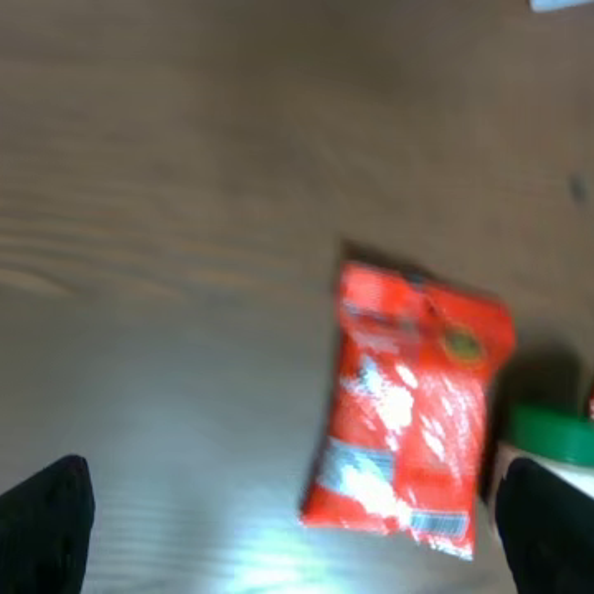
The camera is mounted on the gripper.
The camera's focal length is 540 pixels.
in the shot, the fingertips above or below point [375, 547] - above
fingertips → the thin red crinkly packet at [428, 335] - 24.3 cm
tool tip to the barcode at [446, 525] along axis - 16.1 cm
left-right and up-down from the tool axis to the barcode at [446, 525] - 9.5 cm right / 19.6 cm down
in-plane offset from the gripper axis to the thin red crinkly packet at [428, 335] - 8.3 cm right / 9.1 cm down
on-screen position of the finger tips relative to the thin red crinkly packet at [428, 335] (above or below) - below
